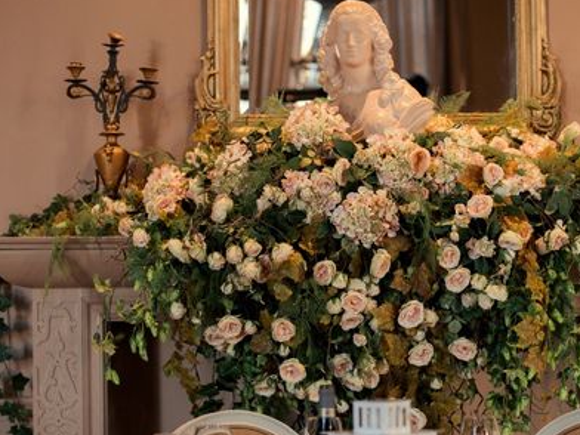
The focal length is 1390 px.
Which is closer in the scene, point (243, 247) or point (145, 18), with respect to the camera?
point (243, 247)

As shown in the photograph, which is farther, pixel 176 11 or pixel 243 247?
pixel 176 11

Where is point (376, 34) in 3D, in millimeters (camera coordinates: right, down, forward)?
(265, -558, 4261)

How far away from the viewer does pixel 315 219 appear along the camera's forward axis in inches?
146

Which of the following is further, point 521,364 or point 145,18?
point 145,18

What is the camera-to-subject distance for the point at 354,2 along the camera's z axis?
14.0 feet

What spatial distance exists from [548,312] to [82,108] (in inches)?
73.0

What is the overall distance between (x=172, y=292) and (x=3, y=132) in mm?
1322

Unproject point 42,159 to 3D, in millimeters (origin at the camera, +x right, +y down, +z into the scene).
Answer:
(-854, -201, 4854)

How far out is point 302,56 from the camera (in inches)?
189

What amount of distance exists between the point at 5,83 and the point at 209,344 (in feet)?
4.81

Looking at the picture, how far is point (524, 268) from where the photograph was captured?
3.73 meters

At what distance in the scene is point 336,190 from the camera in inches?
145

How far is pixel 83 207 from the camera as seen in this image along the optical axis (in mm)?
4509

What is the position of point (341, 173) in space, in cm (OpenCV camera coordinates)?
(13, -12, 368)

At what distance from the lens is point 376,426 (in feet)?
7.03

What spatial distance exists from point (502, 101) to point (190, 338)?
1.49 m

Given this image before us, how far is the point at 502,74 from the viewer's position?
15.7 feet

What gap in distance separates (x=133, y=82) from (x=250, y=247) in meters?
1.37

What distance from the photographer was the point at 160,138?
4841mm

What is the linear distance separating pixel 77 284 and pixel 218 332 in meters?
0.74
